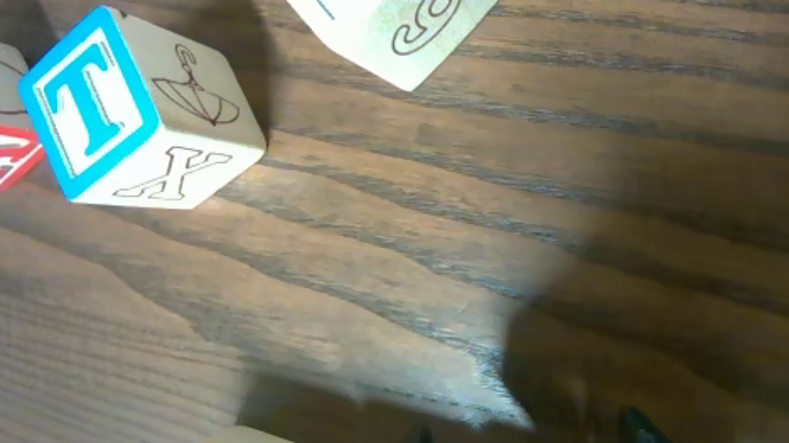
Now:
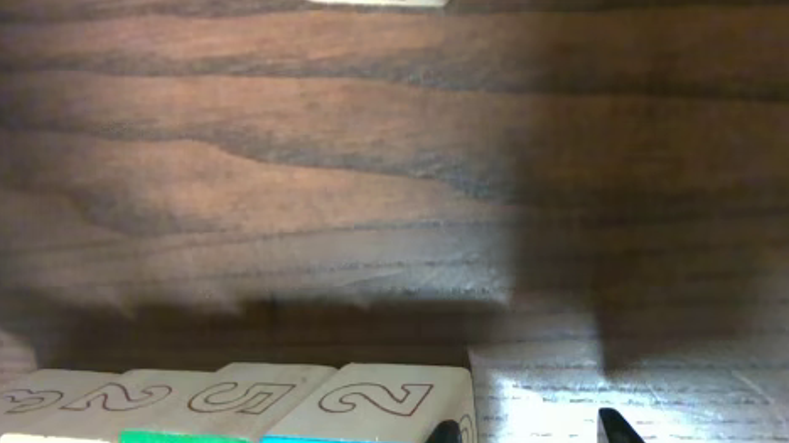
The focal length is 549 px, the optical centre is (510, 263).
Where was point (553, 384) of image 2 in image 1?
out of view
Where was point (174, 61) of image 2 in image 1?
[665, 266]
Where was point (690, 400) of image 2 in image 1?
out of view
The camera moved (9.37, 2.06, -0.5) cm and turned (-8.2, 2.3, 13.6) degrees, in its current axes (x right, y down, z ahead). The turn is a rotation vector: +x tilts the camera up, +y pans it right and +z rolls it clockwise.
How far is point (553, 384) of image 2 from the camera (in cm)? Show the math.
Same point in image 1: out of view, so can't triangulate
Depth by eye ≈ 11.2 cm
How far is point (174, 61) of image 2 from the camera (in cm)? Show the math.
Same point in image 1: (665, 266)
Lens distortion: small
Without the rotation = (665, 266) rotated by (8.2, -2.3, -13.6) degrees = (631, 154)
Disparity in x = 631 − 174 = 457 px
Pixels from centre = 631 − 510 = 121 px
Depth = (focal length × move right − pixels from centre × move ahead) ÷ disparity = (549 × 9.37 − 121 × (-0.5)) ÷ 457 = (5144.13 − (-60.5)) ÷ 457 = 5204.63 ÷ 457 = 11.4 cm
